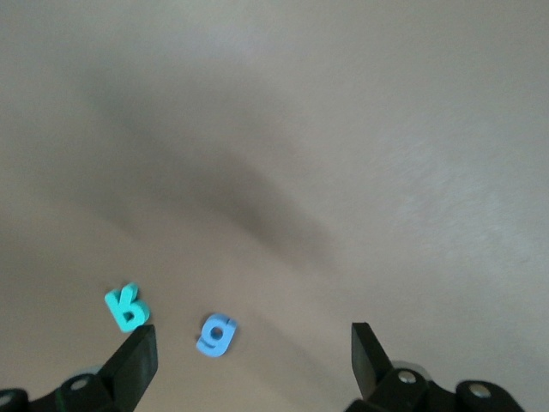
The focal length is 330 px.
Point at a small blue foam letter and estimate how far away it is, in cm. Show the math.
Location: (220, 328)
Edges: (206, 354), (226, 316)
Apparent size = sqrt((226 - 206)^2 + (354 - 316)^2) = 43 px
Physical size ≈ 3.4 cm
Distance from the camera = focal length * physical size / apparent size = 330 * 3.4 / 43 = 26.1 cm
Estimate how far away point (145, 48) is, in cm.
22.8
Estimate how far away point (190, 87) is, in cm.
22.9
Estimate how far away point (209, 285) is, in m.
0.25
